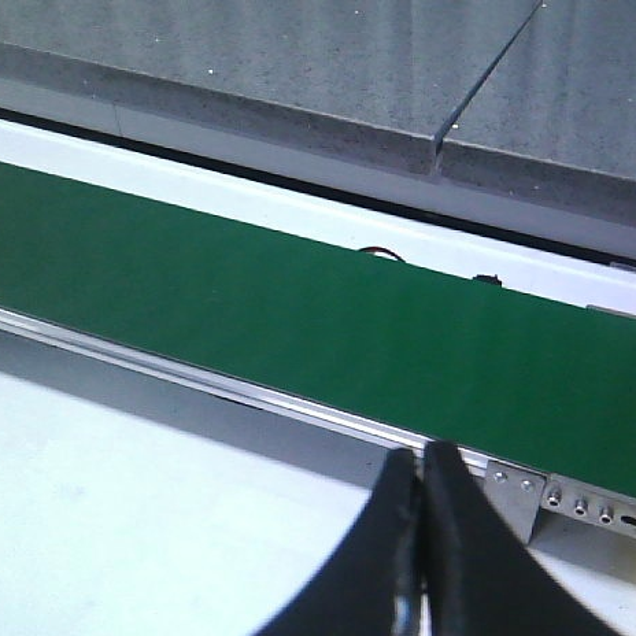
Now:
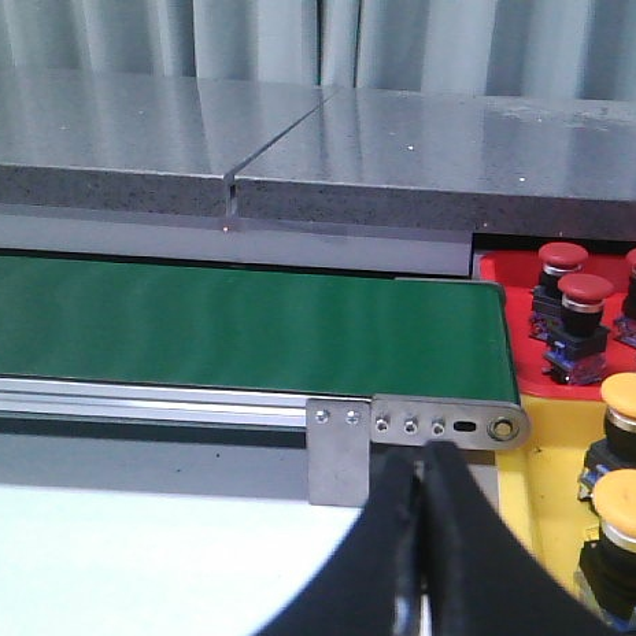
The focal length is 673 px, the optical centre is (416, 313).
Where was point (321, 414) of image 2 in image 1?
[500, 475]
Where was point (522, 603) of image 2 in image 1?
on the gripper
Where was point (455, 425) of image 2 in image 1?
[623, 518]
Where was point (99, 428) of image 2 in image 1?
hidden
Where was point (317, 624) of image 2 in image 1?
on the gripper
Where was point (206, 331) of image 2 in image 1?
[406, 354]
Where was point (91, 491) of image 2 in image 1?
[299, 471]
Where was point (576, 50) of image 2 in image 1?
out of view
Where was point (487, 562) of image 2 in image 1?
on the gripper
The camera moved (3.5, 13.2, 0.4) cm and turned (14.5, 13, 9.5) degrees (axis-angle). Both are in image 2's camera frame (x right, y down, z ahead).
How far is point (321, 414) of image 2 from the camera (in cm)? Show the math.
In image 1: (500, 475)
Lens distortion: small
Without the rotation = (500, 475) rotated by (-14.5, -13, -9.5) degrees = (390, 664)
Disparity in y = 664 − 414 = 250 px
Pixels from centre = 664 − 313 = 351 px
Depth = (focal length × move down − pixels from centre × move ahead) ÷ disparity = (673 × 13.2 − 351 × 0.4) ÷ 250 = (8883.6 − 140.4) ÷ 250 = 8743.2 ÷ 250 = 35.0 cm
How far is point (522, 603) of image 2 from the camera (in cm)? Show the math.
In image 1: it moves with the camera, so can't triangulate
Depth by eye ≈ 6.8 cm
